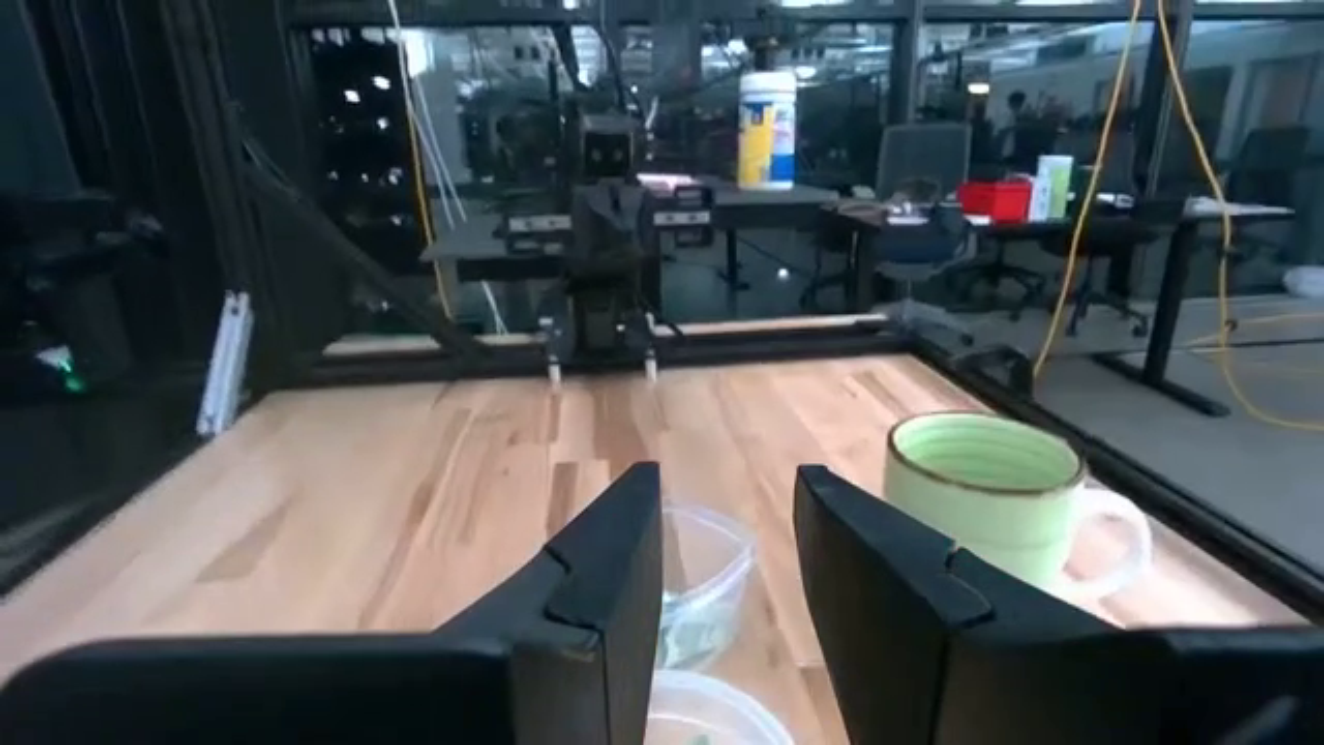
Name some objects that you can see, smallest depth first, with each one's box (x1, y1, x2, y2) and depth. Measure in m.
green mug: [883, 412, 1152, 600], 0.290 m
clear plastic container: [656, 505, 755, 671], 0.384 m
wipes canister: [739, 70, 796, 190], 1.282 m
black desk: [703, 180, 840, 292], 1.296 m
red box: [958, 180, 1032, 224], 2.573 m
office chair: [801, 122, 970, 310], 2.921 m
office chair: [871, 207, 976, 346], 2.932 m
office chair: [1200, 126, 1310, 290], 4.044 m

